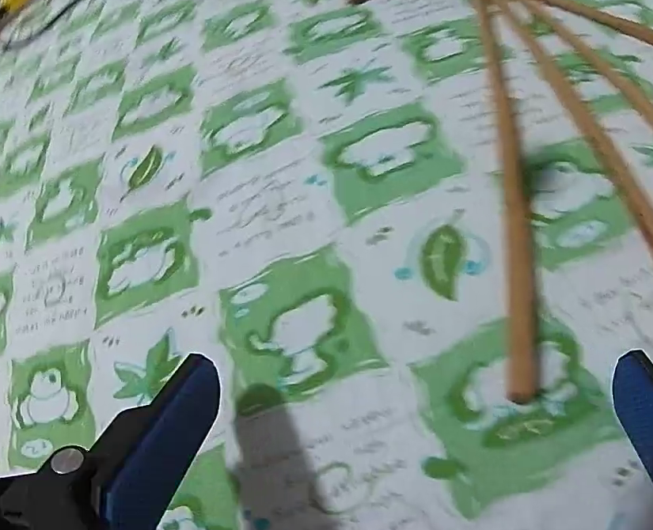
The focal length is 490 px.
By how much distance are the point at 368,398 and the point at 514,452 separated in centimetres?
3.9

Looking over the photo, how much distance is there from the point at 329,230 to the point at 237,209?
0.119 ft

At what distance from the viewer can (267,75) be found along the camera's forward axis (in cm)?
21.1

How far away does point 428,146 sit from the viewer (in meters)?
0.164

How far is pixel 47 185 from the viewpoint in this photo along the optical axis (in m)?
0.211

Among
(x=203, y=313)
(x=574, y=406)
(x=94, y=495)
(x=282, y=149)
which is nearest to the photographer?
(x=94, y=495)

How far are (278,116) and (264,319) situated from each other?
0.299ft

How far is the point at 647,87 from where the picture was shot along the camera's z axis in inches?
6.10

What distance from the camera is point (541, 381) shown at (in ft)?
0.365

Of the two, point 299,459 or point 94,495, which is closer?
point 94,495

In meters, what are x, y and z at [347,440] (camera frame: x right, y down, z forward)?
(0.004, 0.044, 0.116)

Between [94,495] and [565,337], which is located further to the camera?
[565,337]

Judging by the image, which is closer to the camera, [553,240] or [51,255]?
[553,240]

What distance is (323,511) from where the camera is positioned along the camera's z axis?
0.107m

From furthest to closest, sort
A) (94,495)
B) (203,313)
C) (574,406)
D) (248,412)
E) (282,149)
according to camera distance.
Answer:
(282,149) → (203,313) → (248,412) → (574,406) → (94,495)

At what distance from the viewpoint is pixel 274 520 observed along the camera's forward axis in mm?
109

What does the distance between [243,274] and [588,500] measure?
4.58 inches

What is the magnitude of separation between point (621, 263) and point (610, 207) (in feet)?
0.069

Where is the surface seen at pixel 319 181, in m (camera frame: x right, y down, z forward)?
(-0.003, -0.029, 0.167)

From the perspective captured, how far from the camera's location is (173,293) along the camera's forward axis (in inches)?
6.10

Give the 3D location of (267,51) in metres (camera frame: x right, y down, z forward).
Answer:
(-0.033, -0.104, 0.224)

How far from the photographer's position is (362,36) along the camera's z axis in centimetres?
21.3
